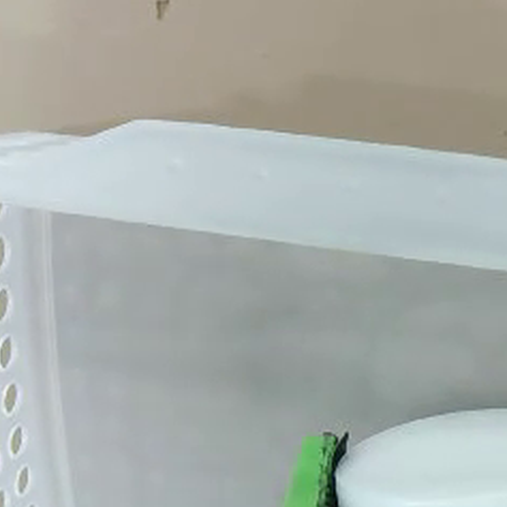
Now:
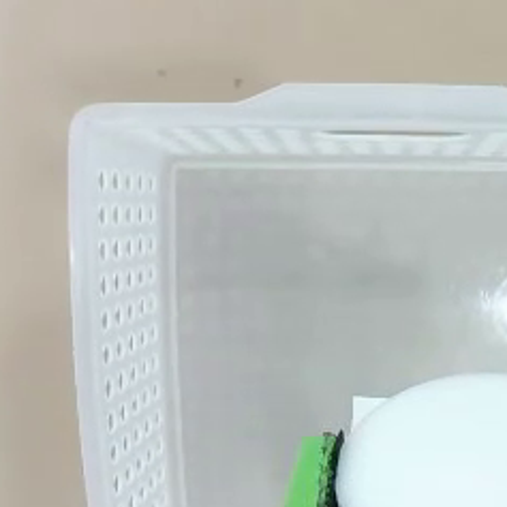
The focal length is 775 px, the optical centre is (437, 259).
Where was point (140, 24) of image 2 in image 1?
out of view
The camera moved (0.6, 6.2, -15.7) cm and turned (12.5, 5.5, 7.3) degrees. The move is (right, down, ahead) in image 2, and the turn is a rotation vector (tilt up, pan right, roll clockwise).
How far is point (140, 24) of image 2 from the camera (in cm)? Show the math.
Match in image 1: out of view, so can't triangulate
Depth by eye ≈ 30.2 cm
